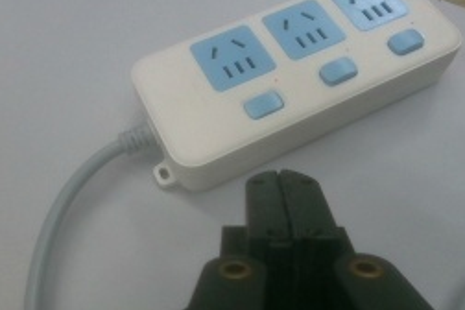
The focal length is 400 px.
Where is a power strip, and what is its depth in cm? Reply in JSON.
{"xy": [248, 89], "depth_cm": 19.4}
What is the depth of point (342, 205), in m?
0.199
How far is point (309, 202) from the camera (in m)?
0.096
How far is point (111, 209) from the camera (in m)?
0.198
